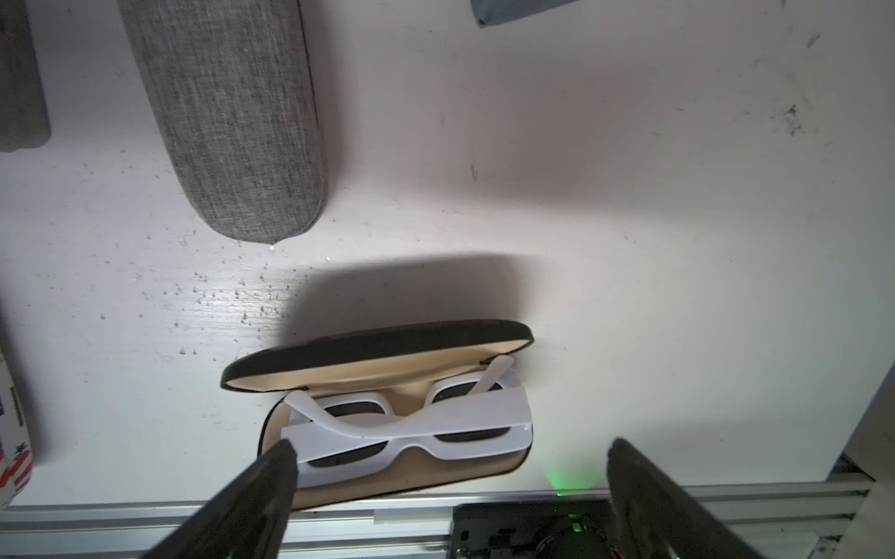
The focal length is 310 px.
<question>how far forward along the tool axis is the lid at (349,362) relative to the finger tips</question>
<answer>Estimated 5.7cm.</answer>
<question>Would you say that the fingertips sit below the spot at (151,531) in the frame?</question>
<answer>No.</answer>
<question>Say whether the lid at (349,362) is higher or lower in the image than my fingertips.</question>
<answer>In the image, the lid at (349,362) appears higher than the fingertips.</answer>
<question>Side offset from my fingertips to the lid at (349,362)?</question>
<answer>4.9cm left, approximately.</answer>
